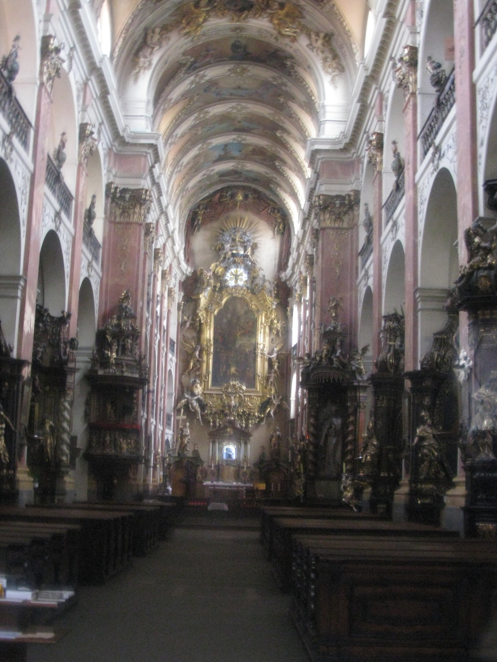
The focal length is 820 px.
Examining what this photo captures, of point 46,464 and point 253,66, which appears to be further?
point 253,66

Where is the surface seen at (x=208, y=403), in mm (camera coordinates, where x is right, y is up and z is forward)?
(-1907, -3475, 39206)

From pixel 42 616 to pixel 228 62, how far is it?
24.2 meters

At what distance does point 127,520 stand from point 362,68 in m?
13.1

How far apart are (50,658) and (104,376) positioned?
16.1m

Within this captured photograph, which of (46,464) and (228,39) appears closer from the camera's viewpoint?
(46,464)

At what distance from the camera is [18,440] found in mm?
14027

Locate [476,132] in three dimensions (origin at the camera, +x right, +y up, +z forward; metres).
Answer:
(3.14, 2.74, 11.50)

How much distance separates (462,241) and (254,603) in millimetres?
5746

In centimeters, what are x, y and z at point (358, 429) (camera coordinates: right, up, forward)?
(301, -271, 2248)

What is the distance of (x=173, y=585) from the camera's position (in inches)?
397

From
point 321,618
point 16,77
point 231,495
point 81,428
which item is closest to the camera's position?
point 321,618

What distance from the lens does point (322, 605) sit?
5812 millimetres

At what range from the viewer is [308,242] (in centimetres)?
3027

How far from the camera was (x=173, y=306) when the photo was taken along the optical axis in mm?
38081

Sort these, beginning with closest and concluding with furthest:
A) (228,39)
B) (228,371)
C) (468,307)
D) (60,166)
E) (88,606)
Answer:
1. (88,606)
2. (468,307)
3. (60,166)
4. (228,39)
5. (228,371)

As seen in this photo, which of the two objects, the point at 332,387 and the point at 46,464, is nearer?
the point at 46,464

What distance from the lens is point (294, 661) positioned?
20.0ft

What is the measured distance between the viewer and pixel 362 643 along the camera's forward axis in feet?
19.0

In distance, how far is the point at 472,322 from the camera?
33.0 ft

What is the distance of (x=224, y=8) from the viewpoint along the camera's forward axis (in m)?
24.7

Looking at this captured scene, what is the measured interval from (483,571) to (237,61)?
2472 centimetres

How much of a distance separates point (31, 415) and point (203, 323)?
918 inches
